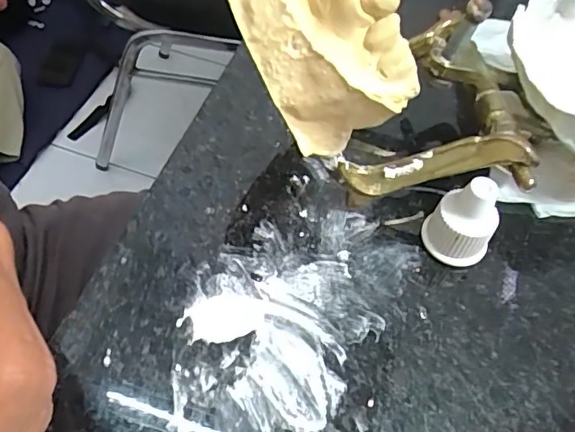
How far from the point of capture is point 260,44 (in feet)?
0.392

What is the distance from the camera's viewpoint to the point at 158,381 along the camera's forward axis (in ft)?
0.445

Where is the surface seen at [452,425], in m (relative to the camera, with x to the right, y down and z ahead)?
(0.042, 0.053, 0.134)

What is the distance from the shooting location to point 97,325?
143 millimetres

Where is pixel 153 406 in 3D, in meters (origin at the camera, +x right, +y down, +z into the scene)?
(-0.033, 0.047, 0.132)

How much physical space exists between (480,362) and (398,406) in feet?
0.090

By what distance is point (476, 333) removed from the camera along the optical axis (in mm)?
149

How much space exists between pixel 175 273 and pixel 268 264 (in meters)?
0.027

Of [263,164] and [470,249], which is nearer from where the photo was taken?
[470,249]

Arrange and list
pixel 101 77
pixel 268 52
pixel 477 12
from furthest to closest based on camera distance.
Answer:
pixel 101 77, pixel 477 12, pixel 268 52

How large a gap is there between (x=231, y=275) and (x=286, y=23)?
7.2 centimetres

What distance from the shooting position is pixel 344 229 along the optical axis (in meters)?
0.167

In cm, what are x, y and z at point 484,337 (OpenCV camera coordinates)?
(5.5, 3.4, 14.9)

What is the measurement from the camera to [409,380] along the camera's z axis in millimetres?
140

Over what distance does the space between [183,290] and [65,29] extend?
1467mm

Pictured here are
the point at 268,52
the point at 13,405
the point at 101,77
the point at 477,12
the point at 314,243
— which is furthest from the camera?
the point at 101,77

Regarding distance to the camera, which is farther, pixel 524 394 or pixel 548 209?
pixel 548 209

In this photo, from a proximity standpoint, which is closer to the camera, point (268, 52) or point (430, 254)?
point (268, 52)

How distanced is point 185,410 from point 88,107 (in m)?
1.291

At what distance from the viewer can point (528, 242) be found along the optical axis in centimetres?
16.9

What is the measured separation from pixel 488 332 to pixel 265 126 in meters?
0.100

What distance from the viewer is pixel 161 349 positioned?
14.0cm

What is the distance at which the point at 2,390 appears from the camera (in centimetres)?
9.3
